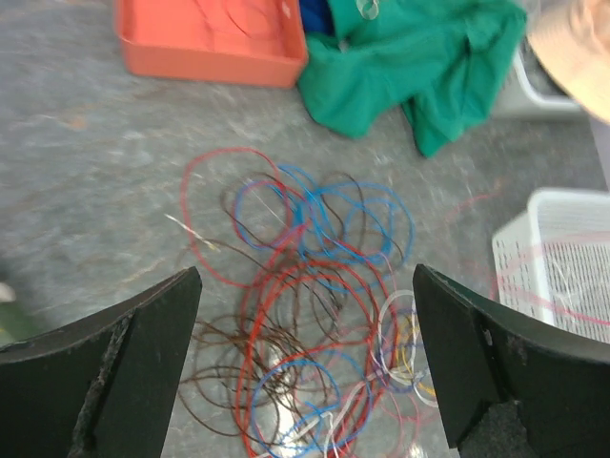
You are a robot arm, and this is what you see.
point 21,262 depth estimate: 348 millimetres
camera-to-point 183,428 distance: 364 millimetres
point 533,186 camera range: 606 millimetres
